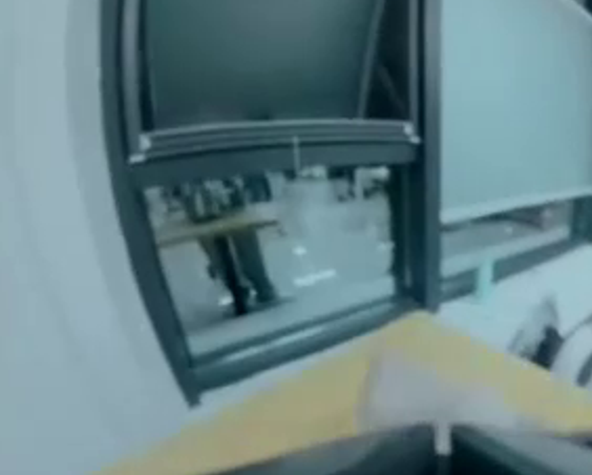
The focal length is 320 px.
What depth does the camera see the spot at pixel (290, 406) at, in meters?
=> It's 0.414 meters away.
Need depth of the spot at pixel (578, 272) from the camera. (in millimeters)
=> Close to 1244 millimeters.
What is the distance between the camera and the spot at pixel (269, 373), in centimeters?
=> I'd say 100.8 centimeters.
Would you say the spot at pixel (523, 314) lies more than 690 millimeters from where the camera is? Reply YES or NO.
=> YES
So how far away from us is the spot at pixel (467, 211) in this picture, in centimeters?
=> 118.4 centimeters from the camera.
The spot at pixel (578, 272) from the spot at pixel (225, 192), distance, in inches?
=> They're about 82.2 inches apart.
